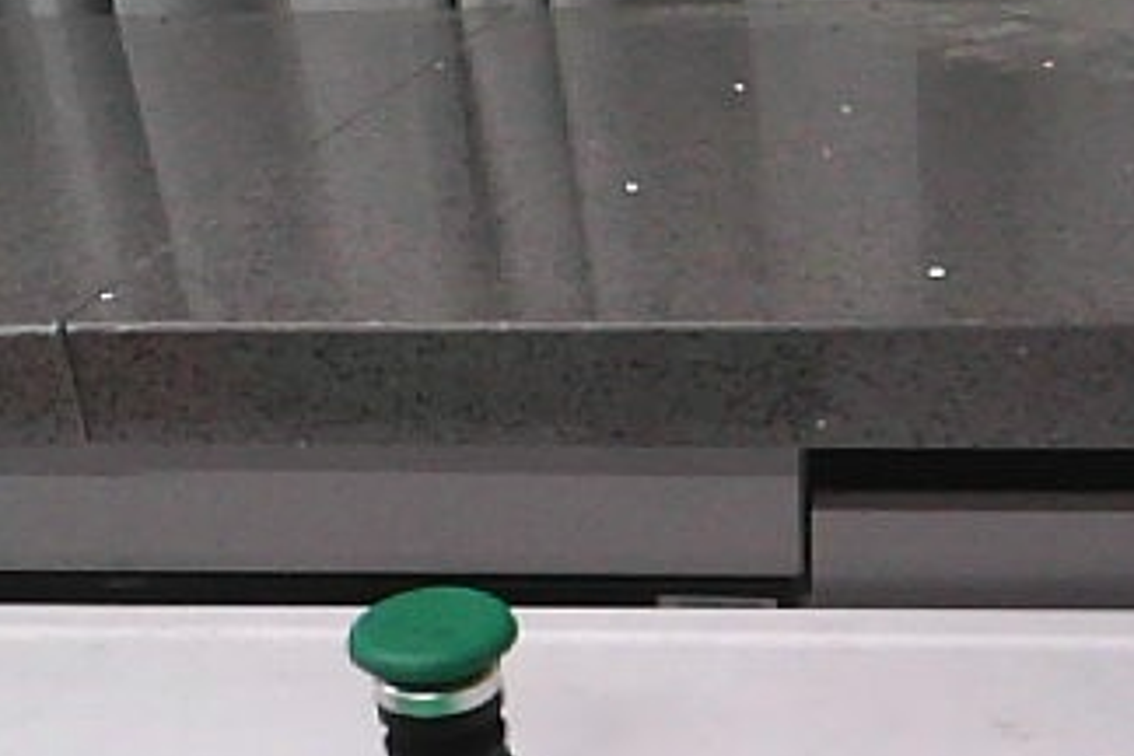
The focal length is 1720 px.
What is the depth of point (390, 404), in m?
0.53
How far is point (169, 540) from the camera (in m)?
0.57
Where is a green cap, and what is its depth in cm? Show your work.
Location: (428, 638)
Edges: (351, 638), (516, 638)
Size in the image = 516 − 351 = 165 px
True size ≈ 3.7 cm
Depth = focal length × true size / size in the image = 1720 × 3.7 / 165 = 38.6 cm
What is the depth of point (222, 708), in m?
0.52
